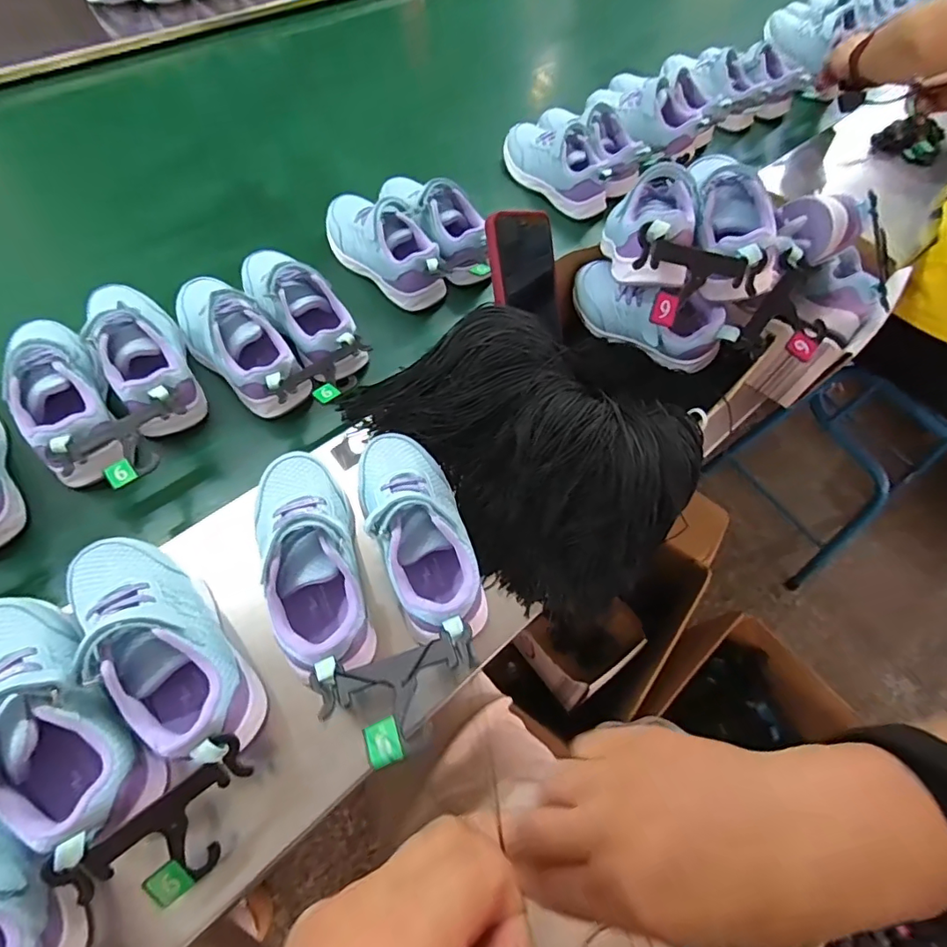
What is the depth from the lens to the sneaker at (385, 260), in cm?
58.8
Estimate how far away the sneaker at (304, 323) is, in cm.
53.5
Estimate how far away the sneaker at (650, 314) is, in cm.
49.5
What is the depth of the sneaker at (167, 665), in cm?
35.5
